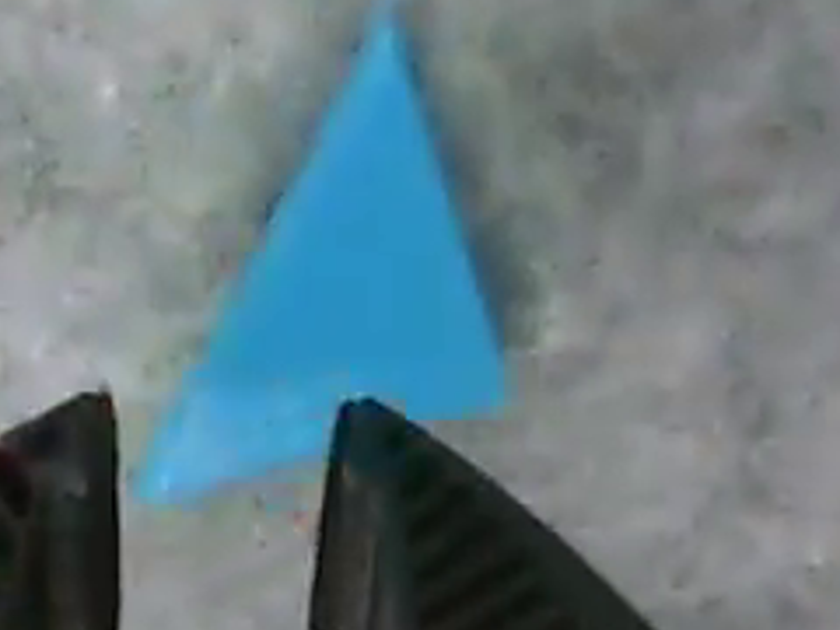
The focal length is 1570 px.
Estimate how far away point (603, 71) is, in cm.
13.4
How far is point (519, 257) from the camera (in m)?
0.14
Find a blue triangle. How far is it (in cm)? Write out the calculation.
Location: (355, 302)
Opposite edges: (259, 248), (507, 378)
Apparent size = √((507 − 259)² + (378 − 248)²) = 280 px
Real size ≈ 2.4 cm
Distance = focal length × real size ÷ apparent size = 1570 × 2.4 ÷ 280 = 13.5 cm
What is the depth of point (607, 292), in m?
0.14
